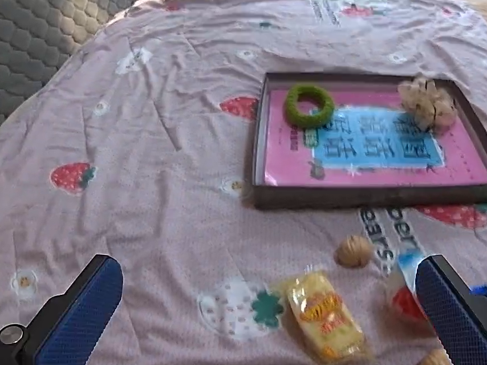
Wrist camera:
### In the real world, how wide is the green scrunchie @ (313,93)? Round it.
about 0.07 metres

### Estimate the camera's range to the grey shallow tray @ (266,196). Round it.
about 0.37 metres

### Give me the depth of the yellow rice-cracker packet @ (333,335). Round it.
about 0.24 metres

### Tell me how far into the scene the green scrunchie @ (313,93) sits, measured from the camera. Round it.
about 0.51 metres

